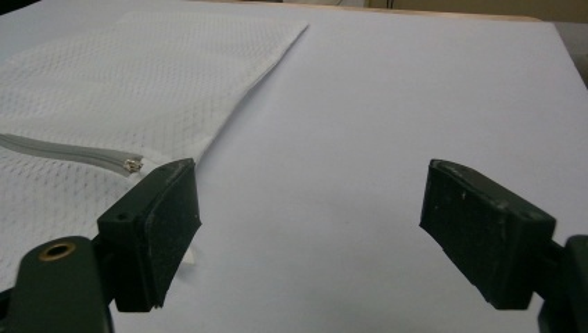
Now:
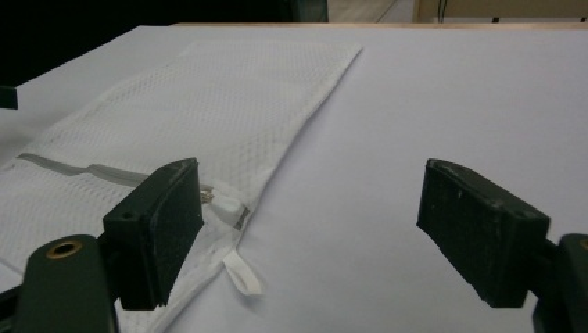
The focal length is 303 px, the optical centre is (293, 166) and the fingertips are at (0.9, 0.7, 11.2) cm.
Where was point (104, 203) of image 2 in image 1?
[13, 175]
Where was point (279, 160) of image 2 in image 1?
[218, 129]
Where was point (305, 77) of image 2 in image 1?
[249, 50]
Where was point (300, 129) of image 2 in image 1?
[241, 99]
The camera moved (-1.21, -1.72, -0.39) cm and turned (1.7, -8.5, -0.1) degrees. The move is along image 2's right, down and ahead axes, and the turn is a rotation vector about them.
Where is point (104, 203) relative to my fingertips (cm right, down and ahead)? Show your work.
In image 1: (13, 175)
Lens distortion: small
Corrected for the turn = (13, 175) rotated by (-1.7, 8.5, 0.1) degrees = (86, 182)
Parallax in y = 182 - 203 = -21 px
Pixels from centre = 182 - 166 = 16 px
Depth = (focal length × move down - pixels from centre × move ahead) / parallax = (303 × (-1.72) - 16 × (-0.39)) / (-21) = (-521.16 - (-6.24)) / (-21) = -514.92 / (-21) = 24.5 cm
Right of the camera = (x - centre x) × depth / focal length = (104 - 293) × 24.5 / 303 = -15.3 cm
Down from the camera = (y - centre y) × depth / focal length = (203 - 166) × 24.5 / 303 = 3.0 cm
Offset = (right, down, depth) - fingertips = (-15.3, 3.0, 24.5) - (0.9, 0.7, 11.2) = (-16.2, 2.3, 13.3) cm
Between the fingers? no
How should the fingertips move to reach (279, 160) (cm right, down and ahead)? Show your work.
In image 1: (218, 129)
Lens distortion: small
Corrected for the turn = (218, 129) rotated by (-1.7, 8.5, 0.1) degrees = (265, 139)
Parallax in y = 139 - 160 = -21 px
Pixels from centre = 139 - 166 = -27 px
Depth = (focal length × move down - pixels from centre × move ahead) / parallax = (303 × (-1.72) - (-27) × (-0.39)) / (-21) = (-521.16 - 10.53) / (-21) = -531.69 / (-21) = 25.3 cm
Right of the camera = (x - centre x) × depth / focal length = (279 - 293) × 25.3 / 303 = -1.2 cm
Down from the camera = (y - centre y) × depth / focal length = (160 - 166) × 25.3 / 303 = -0.5 cm
Offset = (right, down, depth) - fingertips = (-1.2, -0.5, 25.3) - (0.9, 0.7, 11.2) = (-2.1, -1.2, 14.1) cm
Between the fingers? no
